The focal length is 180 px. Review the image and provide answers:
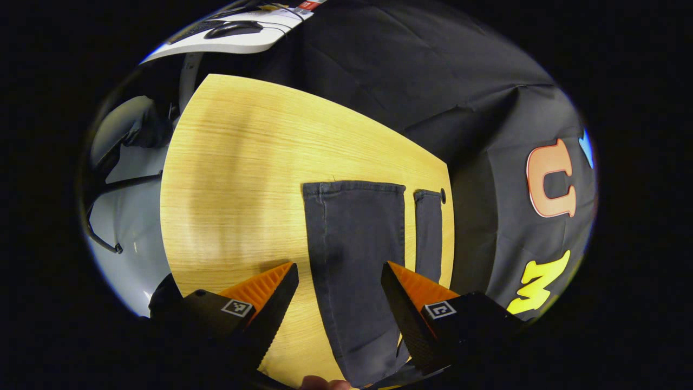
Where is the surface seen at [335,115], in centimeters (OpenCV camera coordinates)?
(-1.5, -13.3, 21.6)

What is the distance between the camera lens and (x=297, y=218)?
0.164 m

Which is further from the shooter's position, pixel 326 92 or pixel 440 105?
pixel 326 92

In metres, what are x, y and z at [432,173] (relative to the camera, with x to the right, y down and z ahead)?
(0.252, -0.084, 0.452)

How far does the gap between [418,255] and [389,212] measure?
15.5 centimetres

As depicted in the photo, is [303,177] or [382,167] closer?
[303,177]

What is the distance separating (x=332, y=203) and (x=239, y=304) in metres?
0.149

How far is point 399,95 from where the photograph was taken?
54.3cm

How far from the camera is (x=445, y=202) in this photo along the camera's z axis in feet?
1.693

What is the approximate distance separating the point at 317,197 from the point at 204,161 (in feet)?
0.396

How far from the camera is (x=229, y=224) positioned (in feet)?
0.393

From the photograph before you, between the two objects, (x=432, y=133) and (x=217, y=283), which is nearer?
(x=217, y=283)

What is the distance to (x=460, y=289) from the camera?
1.722 feet

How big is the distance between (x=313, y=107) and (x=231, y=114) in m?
0.106

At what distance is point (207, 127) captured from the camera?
0.349 ft

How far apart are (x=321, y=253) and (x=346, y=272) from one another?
48 millimetres

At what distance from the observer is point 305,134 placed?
0.180 metres

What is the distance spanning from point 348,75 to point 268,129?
1.857ft

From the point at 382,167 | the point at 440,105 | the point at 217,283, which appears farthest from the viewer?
the point at 440,105

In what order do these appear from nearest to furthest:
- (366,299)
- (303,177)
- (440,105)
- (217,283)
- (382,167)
(217,283) → (303,177) → (366,299) → (382,167) → (440,105)

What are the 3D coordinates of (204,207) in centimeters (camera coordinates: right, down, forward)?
(-11.5, 0.8, 10.6)

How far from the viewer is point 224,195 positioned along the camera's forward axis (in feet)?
0.393

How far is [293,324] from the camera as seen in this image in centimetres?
13.5
